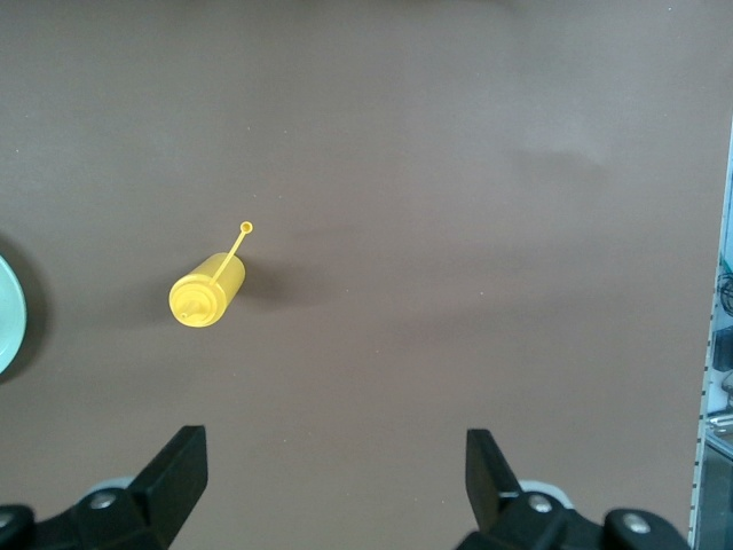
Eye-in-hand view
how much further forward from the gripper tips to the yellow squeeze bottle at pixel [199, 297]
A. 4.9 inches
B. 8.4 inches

B. 8.4 inches

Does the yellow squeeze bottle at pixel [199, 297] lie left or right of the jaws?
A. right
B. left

B. left

